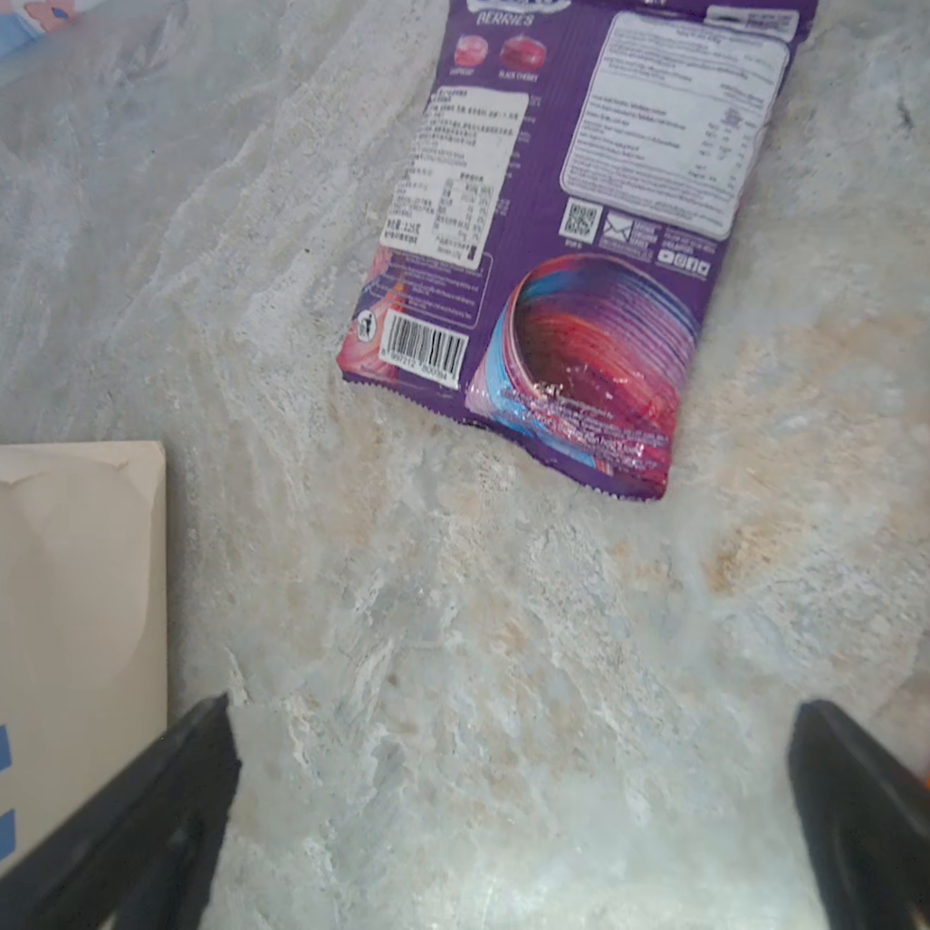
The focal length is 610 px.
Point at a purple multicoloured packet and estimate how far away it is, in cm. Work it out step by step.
Location: (618, 49)
Edges: (415, 142), (731, 226)
Apparent size = √((731 - 415)² + (226 - 142)²) = 327 px
True size ≈ 11.8 cm
Depth = focal length · true size / apparent size = 610 · 11.8 / 327 = 22.0 cm
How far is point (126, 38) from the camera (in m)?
0.33
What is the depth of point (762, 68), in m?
0.19
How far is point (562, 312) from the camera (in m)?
0.20
